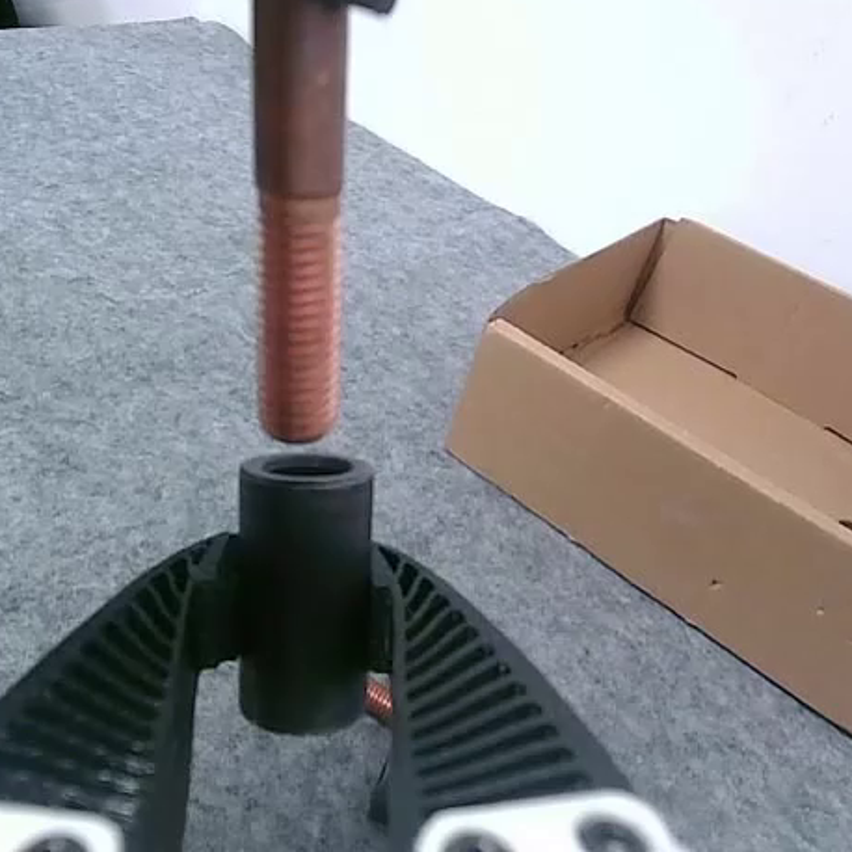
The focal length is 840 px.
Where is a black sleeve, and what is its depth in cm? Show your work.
Location: (306, 508)
Opposite edges: (246, 592), (371, 594)
Span in the image = sqrt((371 - 246)**2 + (594 - 592)**2) = 125 px
Physical span ~ 1.8 cm
Distance from the camera = focal length * physical span / span in the image = 840 * 1.8 / 125 = 12.1 cm
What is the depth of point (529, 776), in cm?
8.2
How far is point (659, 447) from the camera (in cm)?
29.3
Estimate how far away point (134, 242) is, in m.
0.44
